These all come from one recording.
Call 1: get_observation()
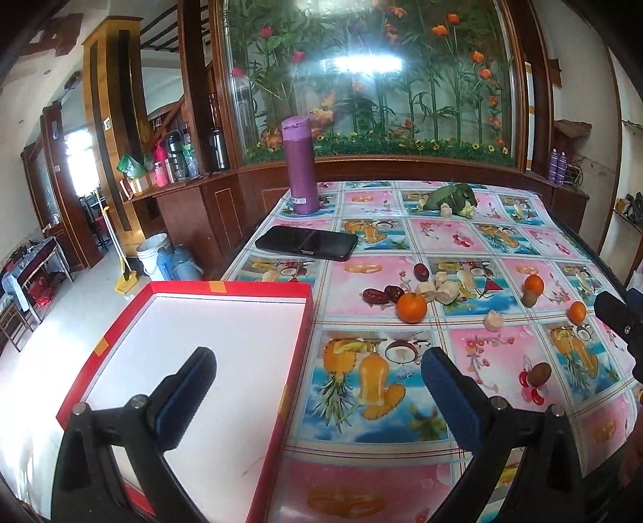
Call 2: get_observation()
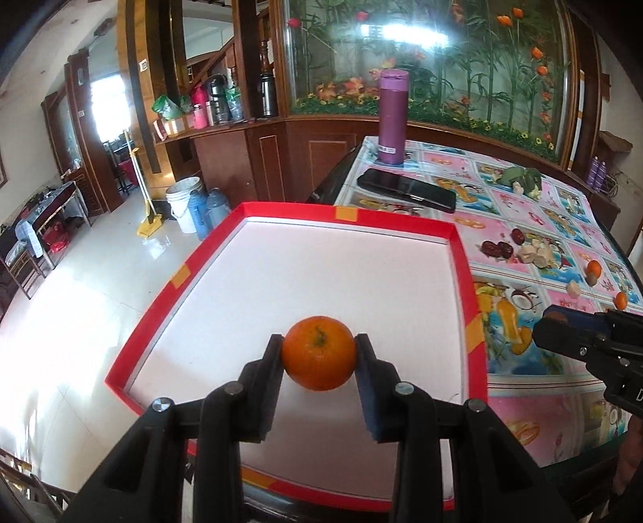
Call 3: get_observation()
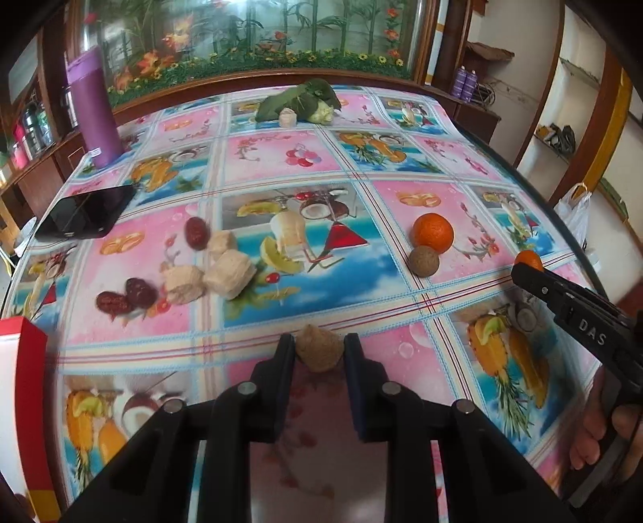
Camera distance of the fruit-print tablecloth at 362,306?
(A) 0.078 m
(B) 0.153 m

B

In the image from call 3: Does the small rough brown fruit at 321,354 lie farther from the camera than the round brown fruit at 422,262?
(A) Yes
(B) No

B

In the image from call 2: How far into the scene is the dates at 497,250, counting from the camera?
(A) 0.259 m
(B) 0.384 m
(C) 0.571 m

A

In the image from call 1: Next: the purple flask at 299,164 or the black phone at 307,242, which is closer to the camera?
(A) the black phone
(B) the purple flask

A

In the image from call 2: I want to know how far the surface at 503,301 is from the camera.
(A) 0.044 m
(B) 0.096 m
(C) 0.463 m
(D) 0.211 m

D

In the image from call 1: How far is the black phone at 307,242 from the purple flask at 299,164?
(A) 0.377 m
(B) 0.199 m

B

